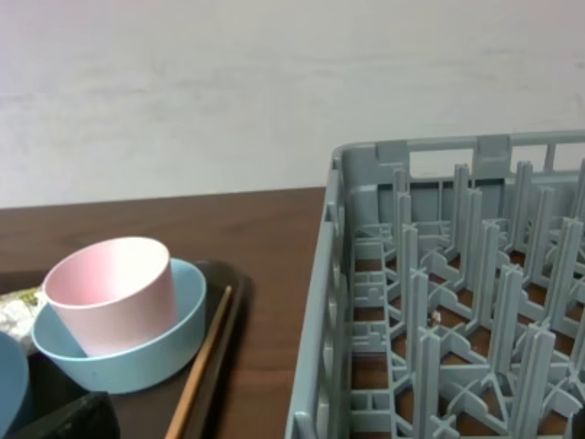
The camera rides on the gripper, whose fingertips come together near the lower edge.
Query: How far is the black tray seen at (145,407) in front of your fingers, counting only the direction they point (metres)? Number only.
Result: 0.167
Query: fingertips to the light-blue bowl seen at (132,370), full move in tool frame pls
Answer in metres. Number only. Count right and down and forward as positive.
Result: (-0.132, 0.116, 0.167)
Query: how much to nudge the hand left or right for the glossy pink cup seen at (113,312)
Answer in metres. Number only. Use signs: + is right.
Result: -0.129
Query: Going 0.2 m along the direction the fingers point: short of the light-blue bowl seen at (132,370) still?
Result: No
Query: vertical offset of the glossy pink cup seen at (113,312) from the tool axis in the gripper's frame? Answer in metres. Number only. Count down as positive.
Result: 0.067
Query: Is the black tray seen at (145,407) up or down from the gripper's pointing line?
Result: down
